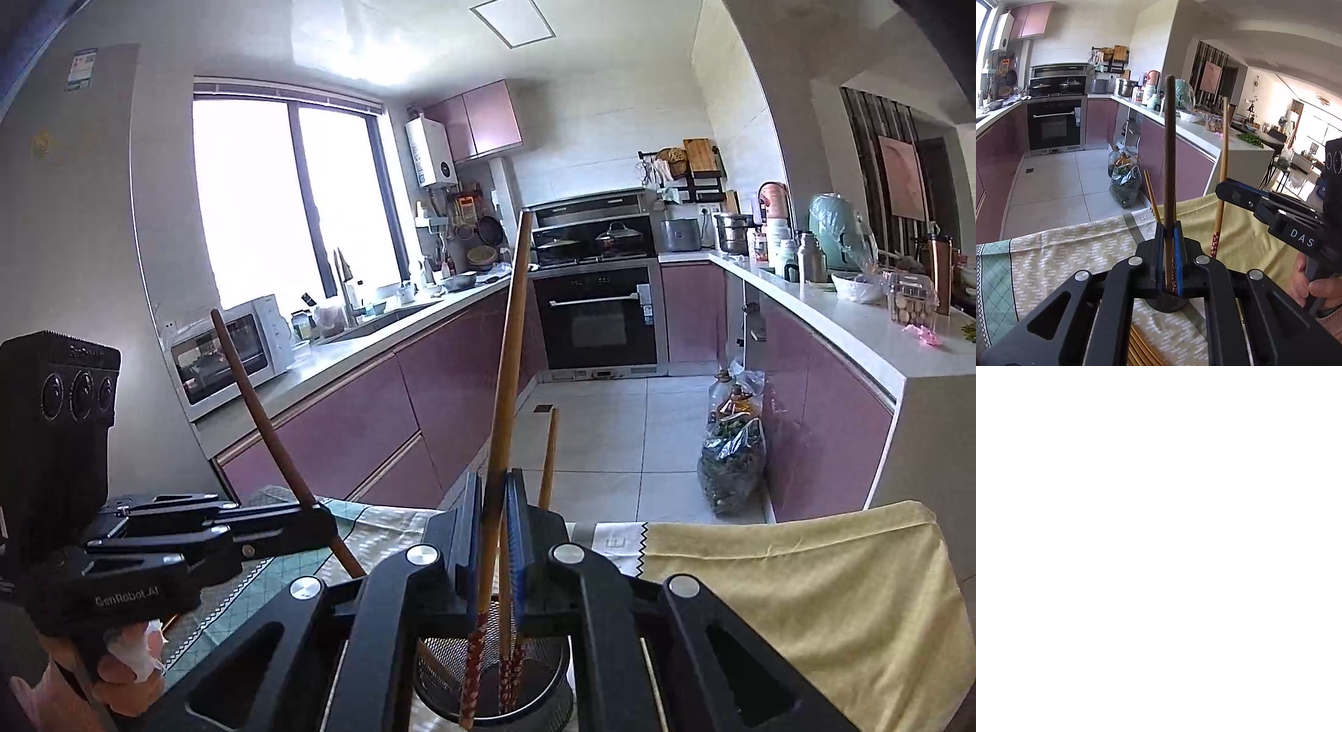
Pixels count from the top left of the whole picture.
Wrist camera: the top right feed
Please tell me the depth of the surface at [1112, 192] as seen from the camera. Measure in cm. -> 150.5 centimetres.
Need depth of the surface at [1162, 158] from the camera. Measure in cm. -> 116.4 centimetres.
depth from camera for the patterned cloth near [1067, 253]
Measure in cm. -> 28.8 centimetres.
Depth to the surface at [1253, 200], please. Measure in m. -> 0.146 metres.
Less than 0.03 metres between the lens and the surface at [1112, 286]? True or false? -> False.
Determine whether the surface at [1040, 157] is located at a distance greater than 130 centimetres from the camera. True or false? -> True.
